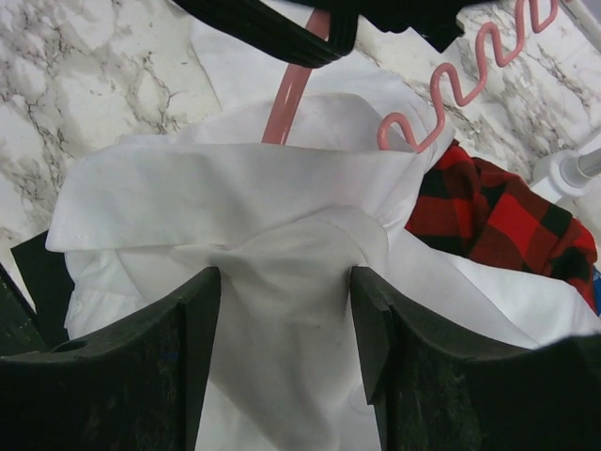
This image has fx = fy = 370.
Question: Is the distance from the camera to the surface at (38, 313) smaller than the distance from the camera to the surface at (452, 14)?
Answer: nope

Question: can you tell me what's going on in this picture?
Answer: a dark gripper is over a bunched-up white cloth on a marble-patterned surface, with a red and black plaid cloth and some pink rod-like pieces nearby.

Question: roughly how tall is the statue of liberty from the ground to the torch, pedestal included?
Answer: it's about 93 meters tall, or roughly 305 feet.

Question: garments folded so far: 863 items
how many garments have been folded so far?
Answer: 863 items have been folded so far.

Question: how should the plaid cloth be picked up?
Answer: gently pinch a loose fold

Question: Camera-to-white shirt @ (283, 188) range?
Answer: 16.7 cm

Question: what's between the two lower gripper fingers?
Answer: white fabric

